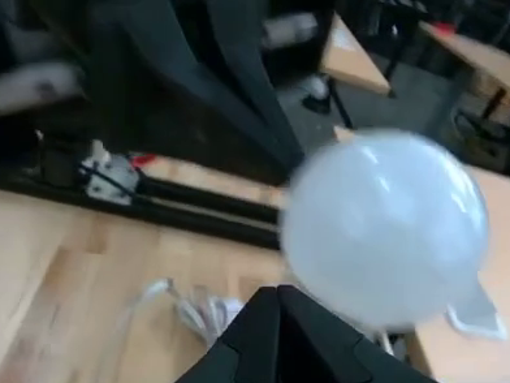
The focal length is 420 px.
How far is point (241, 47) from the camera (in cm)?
15.1
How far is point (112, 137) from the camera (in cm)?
16.6
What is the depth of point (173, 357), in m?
0.384
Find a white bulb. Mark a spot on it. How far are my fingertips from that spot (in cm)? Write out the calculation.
Where the fingertips would meet: pixel (286, 304), depth ≈ 10.9 cm
White bulb: pixel (385, 219), depth ≈ 10.5 cm
Ahead = object depth - fingertip depth = 10.5 - 10.9 = -0.4 cm
Right of the fingertips ≈ 2.4 cm
Down from the fingertips ≈ -2.2 cm
Straight-line distance = sqrt(ahead^2 + right^2 + down^2) = sqrt((-0.4)^2 + 2.4^2 + (-2.2)^2) = 3.3 cm
